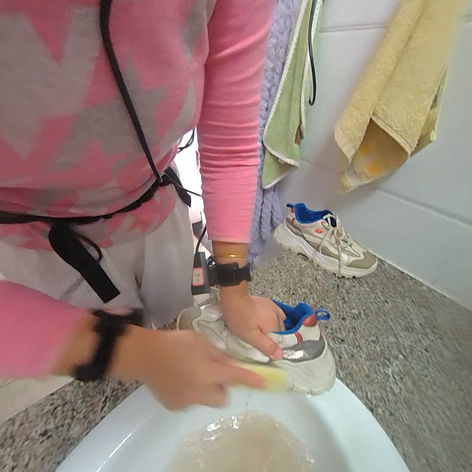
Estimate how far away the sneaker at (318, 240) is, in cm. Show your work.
Opposite edges: (285, 217), (376, 268)
Real size across the view ~ 27.1 cm
Apparent size = sqrt((376 - 285)**2 + (268 - 217)**2) = 104 px
Focal length ~ 210 px
Depth = focal length * real size / apparent size = 210 * 27.1 / 104 = 54.7 cm
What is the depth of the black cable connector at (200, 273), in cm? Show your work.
Opposite edges: (196, 251), (202, 294)
Real size across the view ~ 7.2 cm
Apparent size = sqrt((202 - 196)**2 + (294 - 251)**2) = 43 px
Depth = focal length * real size / apparent size = 210 * 7.2 / 43 = 35.2 cm
